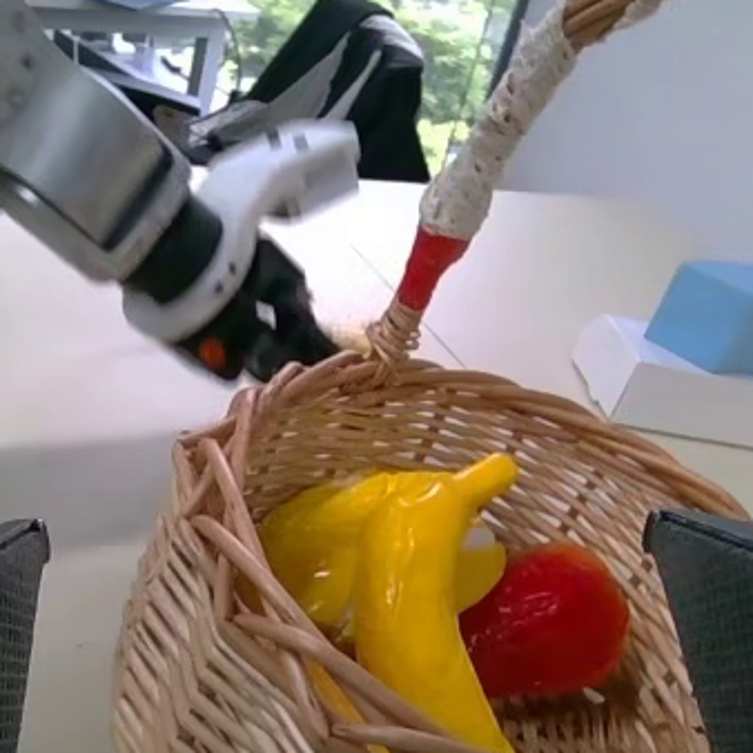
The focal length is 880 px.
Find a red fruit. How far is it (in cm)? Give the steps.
Location: (544, 622)
Edges: (527, 548), (563, 693)
Span in the image = sqrt((563 - 527)**2 + (693 - 548)**2) = 149 px
Actual span ~ 4.9 cm
Distance = focal length * actual span / span in the image = 880 * 4.9 / 149 = 28.9 cm
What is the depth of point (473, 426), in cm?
31.5
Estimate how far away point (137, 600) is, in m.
0.249
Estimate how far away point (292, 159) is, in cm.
33.2
